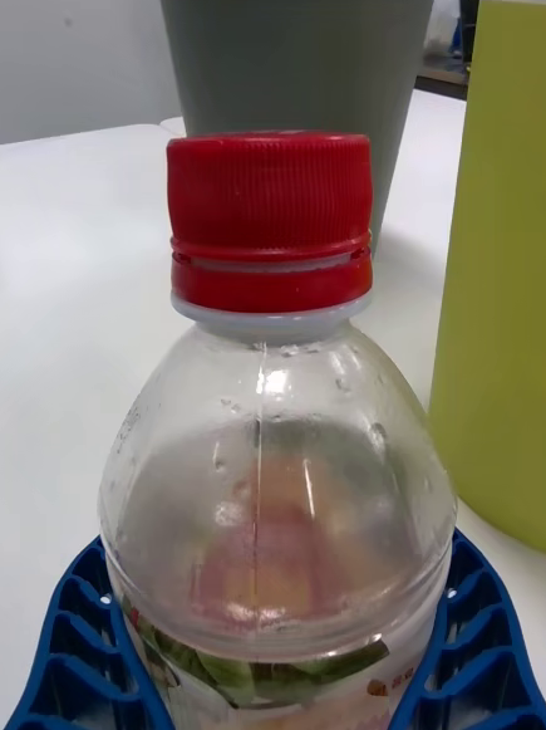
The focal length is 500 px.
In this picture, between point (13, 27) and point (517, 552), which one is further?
point (13, 27)

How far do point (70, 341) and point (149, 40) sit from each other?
166.9 centimetres

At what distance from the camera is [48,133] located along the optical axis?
1639 mm

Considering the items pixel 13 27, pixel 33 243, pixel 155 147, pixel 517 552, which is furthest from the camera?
pixel 13 27

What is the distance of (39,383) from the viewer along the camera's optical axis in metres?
0.356

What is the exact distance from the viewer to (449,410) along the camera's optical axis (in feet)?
0.872

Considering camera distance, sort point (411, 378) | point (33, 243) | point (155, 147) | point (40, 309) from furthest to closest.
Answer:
point (155, 147) > point (33, 243) > point (40, 309) > point (411, 378)

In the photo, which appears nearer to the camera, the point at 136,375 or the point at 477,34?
the point at 477,34

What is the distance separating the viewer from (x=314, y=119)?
0.322 meters

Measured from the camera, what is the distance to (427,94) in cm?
108.3

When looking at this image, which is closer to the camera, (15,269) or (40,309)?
(40,309)

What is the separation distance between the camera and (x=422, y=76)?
1.800 meters

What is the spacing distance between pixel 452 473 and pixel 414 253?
0.293m

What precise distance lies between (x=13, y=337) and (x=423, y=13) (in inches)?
15.05

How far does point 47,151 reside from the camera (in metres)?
0.783

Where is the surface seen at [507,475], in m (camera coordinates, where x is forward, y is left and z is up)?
(0.237, -0.113, -0.053)

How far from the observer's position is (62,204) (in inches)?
24.19

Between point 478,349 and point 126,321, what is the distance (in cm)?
29.4

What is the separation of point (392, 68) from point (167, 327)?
0.252m

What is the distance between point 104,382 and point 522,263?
0.925 feet

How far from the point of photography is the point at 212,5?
285 mm

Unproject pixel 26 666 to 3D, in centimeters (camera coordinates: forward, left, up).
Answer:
(21.2, 10.6, -13.0)

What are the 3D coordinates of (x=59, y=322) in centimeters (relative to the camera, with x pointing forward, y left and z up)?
(41.7, 18.0, 3.6)
